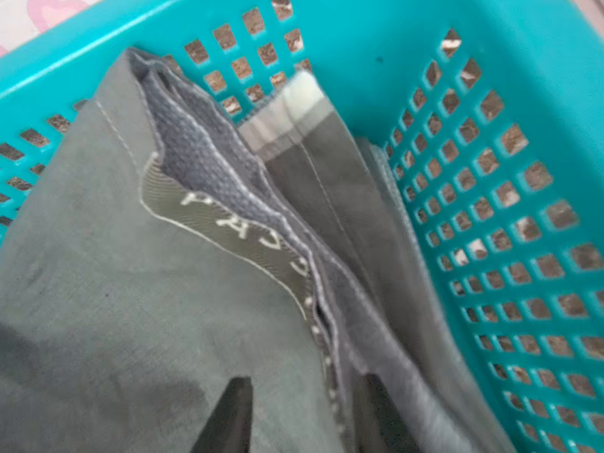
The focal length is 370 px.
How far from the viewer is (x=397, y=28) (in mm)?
120

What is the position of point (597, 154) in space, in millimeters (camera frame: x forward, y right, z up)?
(76, 62, 14)

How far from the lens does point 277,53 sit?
127mm

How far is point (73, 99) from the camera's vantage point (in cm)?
11.6

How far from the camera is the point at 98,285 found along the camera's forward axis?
0.160 metres

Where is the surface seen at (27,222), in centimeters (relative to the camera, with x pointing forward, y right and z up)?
(14.8, -11.2, 0.2)

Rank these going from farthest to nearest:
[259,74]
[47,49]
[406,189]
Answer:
[406,189] > [259,74] > [47,49]

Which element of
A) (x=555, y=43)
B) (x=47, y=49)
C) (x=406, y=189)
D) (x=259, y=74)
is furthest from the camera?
(x=406, y=189)

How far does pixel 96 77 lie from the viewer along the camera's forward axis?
113 millimetres

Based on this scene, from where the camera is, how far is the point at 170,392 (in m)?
0.157

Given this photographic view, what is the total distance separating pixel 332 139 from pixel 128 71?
0.071m

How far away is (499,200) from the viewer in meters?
0.111

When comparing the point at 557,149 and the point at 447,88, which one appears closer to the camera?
the point at 557,149

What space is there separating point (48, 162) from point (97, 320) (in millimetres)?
67

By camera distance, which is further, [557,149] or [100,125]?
[100,125]

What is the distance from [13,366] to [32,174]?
8.8 cm

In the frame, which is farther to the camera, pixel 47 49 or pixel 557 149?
pixel 47 49

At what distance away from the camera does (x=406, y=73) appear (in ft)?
0.421

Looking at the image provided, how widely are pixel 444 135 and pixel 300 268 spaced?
0.210 ft

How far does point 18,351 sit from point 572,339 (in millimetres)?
215

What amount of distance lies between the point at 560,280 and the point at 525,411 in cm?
6.6

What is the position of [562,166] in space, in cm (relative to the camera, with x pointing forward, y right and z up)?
(8.5, 6.0, 1.3)

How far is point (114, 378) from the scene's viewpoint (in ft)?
0.529
